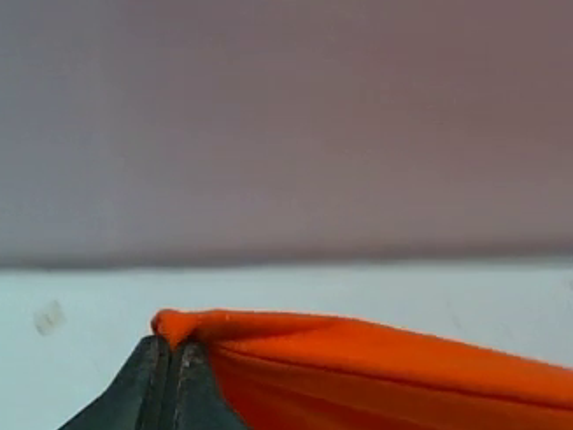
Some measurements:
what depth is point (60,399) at Around 55.4 cm.
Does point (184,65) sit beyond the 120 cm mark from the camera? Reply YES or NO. NO.
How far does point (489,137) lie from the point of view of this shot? Around 58.2 cm.
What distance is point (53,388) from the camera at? Around 55.9 cm.
